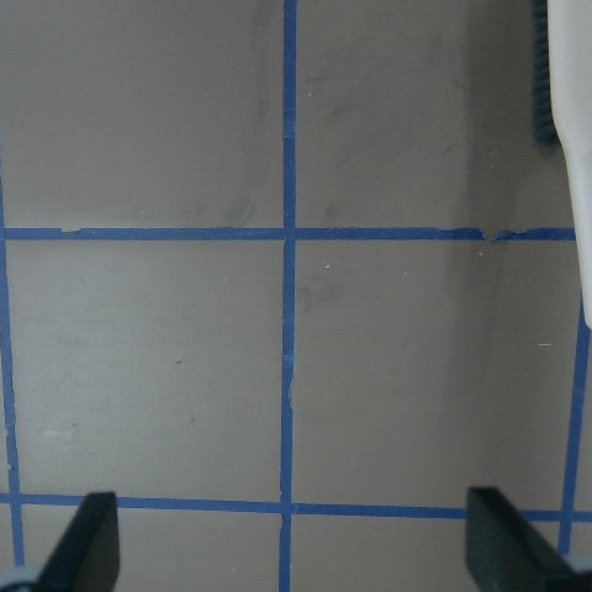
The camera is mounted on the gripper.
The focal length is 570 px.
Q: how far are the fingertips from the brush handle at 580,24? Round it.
38 centimeters

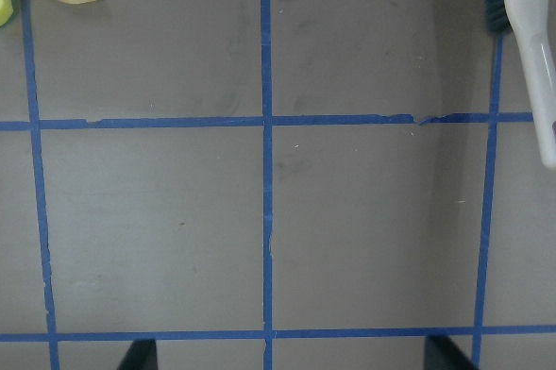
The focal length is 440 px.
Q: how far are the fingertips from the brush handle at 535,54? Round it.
37 centimeters

